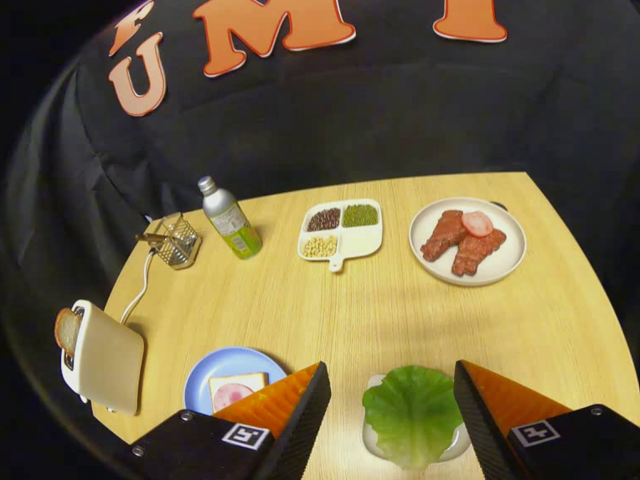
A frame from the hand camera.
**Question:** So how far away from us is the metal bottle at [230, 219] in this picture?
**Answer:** 19.1 in.

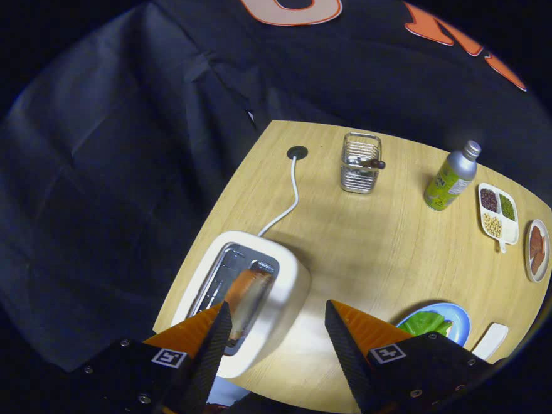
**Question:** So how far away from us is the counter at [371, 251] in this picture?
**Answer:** 14.1 in.

